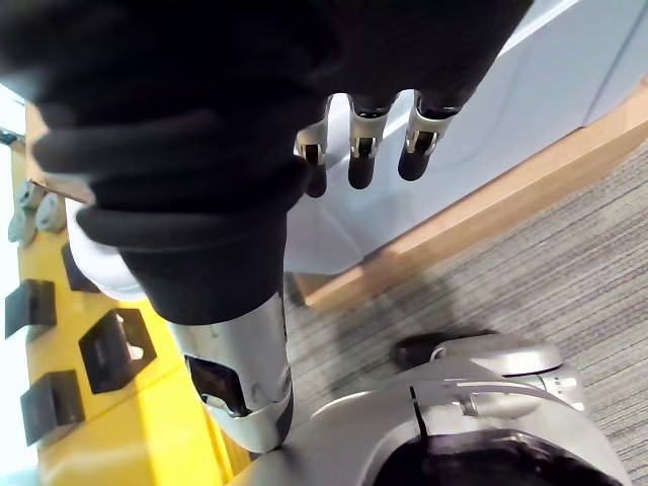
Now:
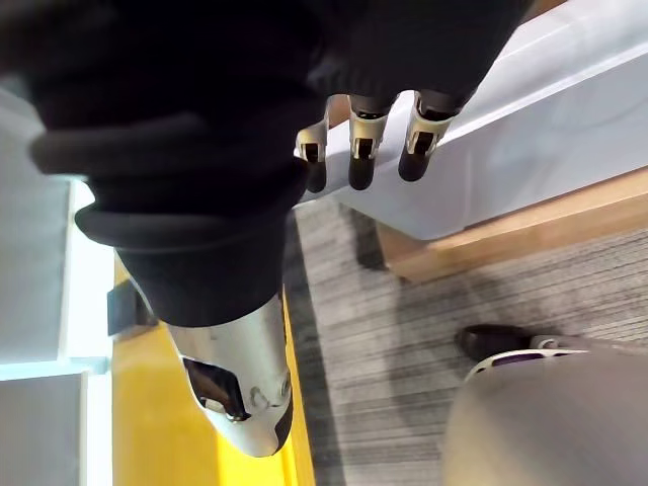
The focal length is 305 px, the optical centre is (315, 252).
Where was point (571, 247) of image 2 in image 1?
[464, 252]
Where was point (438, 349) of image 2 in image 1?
[378, 370]
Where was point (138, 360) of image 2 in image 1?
[68, 465]
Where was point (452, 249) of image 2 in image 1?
[361, 276]
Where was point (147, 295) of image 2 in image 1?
on the gripper
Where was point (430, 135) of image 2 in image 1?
on the gripper
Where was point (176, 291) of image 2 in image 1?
on the gripper
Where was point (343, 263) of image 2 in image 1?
hidden
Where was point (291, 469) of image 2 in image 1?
out of view
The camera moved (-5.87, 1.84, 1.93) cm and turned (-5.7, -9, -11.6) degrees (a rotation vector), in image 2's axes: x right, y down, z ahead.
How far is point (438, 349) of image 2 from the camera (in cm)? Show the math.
In image 1: (378, 370)
Lens distortion: small
Corrected for the turn = (378, 370) rotated by (5.7, 9, 11.6) degrees = (404, 355)
Disparity in x = 404 − 438 = -34 px
Pixels from centre = 404 − 315 = 89 px
Depth = (focal length × move right − pixels from centre × move ahead) / disparity = (305 × (-5.87) − 89 × 1.93) / (-34) = (-1790.35 − 171.77) / (-34) = -1962.12 / (-34) = 57.7 cm
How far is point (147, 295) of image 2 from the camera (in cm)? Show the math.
In image 1: it moves with the camera, so can't triangulate
Depth by eye ≈ 6.3 cm
